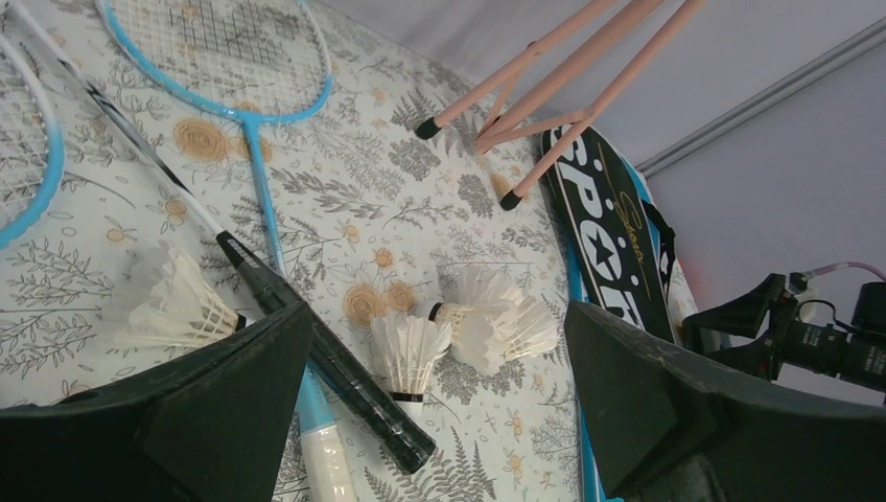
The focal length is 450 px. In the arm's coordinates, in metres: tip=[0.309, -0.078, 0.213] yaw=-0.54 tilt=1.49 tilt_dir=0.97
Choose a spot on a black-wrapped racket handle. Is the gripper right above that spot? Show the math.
Black-wrapped racket handle: pixel (411, 445)
Where the gripper would land: (245, 428)
Error right in the image: about 0.099 m
Error up in the image: about -0.002 m
Image right, in the arm's axes = (cos(yaw), sin(yaw)) = (cos(-0.54), sin(-0.54)) = (0.858, -0.514)
Image up, in the arm's axes = (-sin(yaw), cos(yaw)) = (0.514, 0.858)
Move = error right * image right + error up * image up = 0.099 * (0.858, -0.514) + (-0.002) * (0.514, 0.858) = (0.084, -0.053) m
New position = tip + move = (0.309, -0.078) + (0.084, -0.053) = (0.393, -0.131) m
Distance to move = sqrt(0.084^2 + (-0.053)^2) = 0.099 m
Lined up (within 0.02 m)? 0.099 >= 0.02, so no
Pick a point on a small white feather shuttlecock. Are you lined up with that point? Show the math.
Small white feather shuttlecock: pixel (167, 311)
Where the gripper would land: (245, 428)
Error right in the image: about -0.067 m
Error up in the image: about 0.039 m
Image right, in the arm's axes = (cos(yaw), sin(yaw)) = (cos(-0.54), sin(-0.54)) = (0.858, -0.514)
Image up, in the arm's axes = (-sin(yaw), cos(yaw)) = (0.514, 0.858)
Move = error right * image right + error up * image up = -0.067 * (0.858, -0.514) + 0.039 * (0.514, 0.858) = (-0.037, 0.068) m
New position = tip + move = (0.309, -0.078) + (-0.037, 0.068) = (0.272, -0.010) m
Distance to move = sqrt((-0.037)^2 + 0.068^2) = 0.077 m
Lined up (within 0.02 m)? 0.077 >= 0.02, so no
